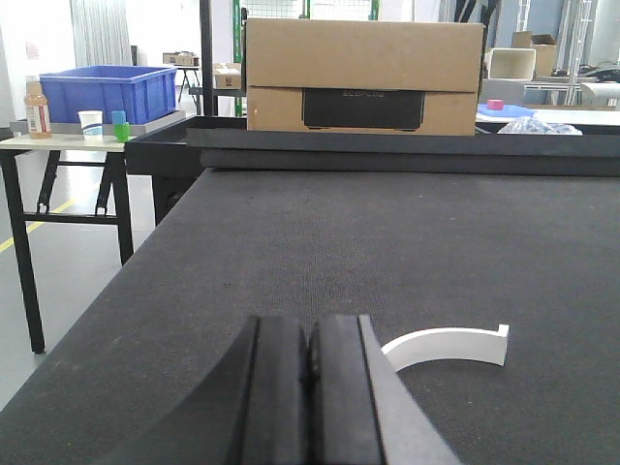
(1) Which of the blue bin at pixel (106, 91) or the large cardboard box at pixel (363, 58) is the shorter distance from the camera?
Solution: the large cardboard box
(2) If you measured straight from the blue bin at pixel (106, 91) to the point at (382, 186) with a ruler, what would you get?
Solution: around 93.7 centimetres
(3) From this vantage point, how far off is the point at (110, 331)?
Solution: around 41.1 centimetres
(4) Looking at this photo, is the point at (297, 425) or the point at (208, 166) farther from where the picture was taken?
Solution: the point at (208, 166)
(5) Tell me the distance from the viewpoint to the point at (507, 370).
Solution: around 36.9 centimetres
